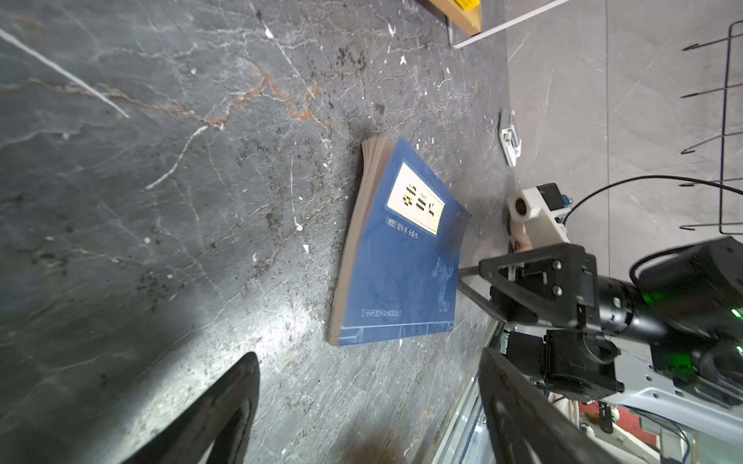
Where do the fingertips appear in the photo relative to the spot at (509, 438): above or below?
above
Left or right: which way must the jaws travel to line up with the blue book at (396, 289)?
right
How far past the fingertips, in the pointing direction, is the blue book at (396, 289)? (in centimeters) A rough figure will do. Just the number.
10
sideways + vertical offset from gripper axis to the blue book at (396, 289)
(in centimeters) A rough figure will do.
right 2; down 5
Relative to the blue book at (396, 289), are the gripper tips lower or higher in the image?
lower
